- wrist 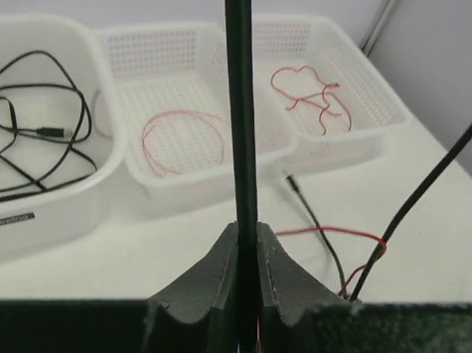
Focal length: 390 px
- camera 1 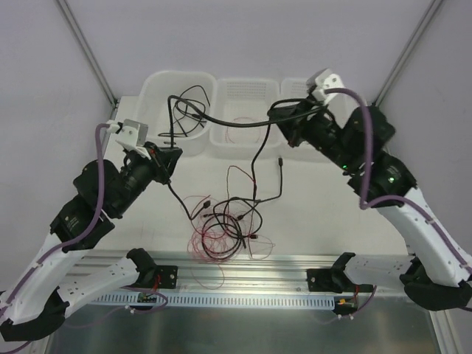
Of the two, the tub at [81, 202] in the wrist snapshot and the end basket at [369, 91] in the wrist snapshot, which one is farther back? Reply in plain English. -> Checking the tub at [81, 202] in the wrist snapshot against the end basket at [369, 91] in the wrist snapshot, the farther from the camera turns out to be the end basket.
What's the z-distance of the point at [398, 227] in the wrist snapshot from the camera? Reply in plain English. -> The camera sees the point at [398, 227] in the wrist snapshot at a depth of 67.8 centimeters.
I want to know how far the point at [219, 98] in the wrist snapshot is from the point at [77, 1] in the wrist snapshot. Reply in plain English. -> The segment joining the point at [219, 98] in the wrist snapshot and the point at [77, 1] in the wrist snapshot has a length of 28.9 centimeters.
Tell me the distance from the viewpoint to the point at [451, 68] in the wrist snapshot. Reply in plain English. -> The estimated depth of the point at [451, 68] in the wrist snapshot from the camera is 85.1 centimeters.
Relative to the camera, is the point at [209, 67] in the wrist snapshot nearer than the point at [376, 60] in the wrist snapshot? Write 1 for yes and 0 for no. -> 1
